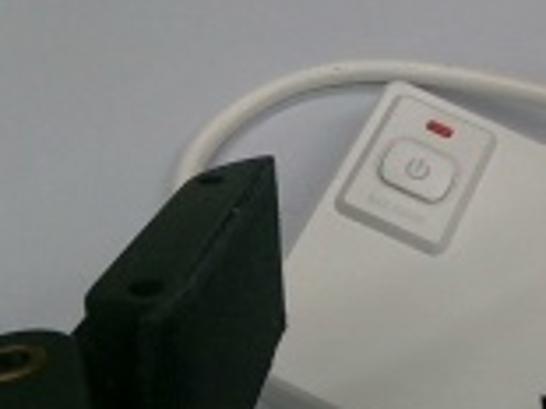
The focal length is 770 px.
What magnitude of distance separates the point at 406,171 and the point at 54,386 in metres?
0.13

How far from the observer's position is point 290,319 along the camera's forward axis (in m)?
0.18

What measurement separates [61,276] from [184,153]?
1.74 inches

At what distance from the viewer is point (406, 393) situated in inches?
6.61

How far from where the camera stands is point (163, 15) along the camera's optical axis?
0.813 feet

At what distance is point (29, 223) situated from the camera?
8.71 inches

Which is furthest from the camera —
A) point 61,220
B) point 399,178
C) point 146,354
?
point 61,220

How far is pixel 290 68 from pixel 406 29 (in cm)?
3.9

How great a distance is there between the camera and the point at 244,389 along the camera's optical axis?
9.1 centimetres

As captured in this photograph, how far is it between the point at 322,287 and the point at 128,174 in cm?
7.2

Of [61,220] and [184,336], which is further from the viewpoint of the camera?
[61,220]

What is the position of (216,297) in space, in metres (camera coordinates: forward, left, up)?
(0.084, 0.005, -0.010)

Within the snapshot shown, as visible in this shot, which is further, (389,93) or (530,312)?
(389,93)

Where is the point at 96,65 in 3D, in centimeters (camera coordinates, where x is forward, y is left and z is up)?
(24.2, 4.9, 4.1)

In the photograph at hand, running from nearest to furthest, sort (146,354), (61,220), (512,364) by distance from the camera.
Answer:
(146,354) < (512,364) < (61,220)

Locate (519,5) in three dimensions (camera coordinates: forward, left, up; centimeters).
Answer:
(24.1, -8.0, 6.6)

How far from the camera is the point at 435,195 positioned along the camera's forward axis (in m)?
0.18

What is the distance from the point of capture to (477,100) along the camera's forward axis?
22.5 centimetres

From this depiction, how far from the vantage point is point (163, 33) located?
24.5 cm

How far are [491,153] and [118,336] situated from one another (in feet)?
0.45

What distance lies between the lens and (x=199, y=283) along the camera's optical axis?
0.263 ft

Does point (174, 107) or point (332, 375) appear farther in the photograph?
point (174, 107)
